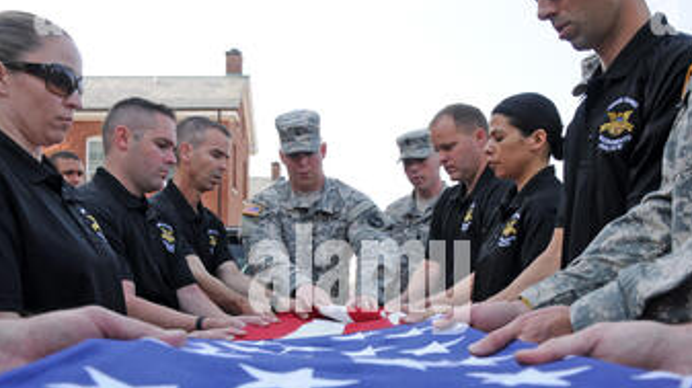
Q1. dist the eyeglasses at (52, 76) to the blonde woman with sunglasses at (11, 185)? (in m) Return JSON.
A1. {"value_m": 0.26}

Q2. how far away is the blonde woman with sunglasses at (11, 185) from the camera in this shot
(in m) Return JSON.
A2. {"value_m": 1.45}

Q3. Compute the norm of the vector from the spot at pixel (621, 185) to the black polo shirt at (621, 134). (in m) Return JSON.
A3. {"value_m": 0.09}

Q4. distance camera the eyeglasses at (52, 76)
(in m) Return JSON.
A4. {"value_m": 1.61}

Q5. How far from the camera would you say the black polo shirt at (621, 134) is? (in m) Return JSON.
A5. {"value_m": 1.58}

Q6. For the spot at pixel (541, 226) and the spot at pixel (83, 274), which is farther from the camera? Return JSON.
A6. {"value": "spot at pixel (541, 226)"}

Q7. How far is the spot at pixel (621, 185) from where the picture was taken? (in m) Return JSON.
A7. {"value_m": 1.59}

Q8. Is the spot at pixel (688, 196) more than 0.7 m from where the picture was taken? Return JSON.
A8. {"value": true}

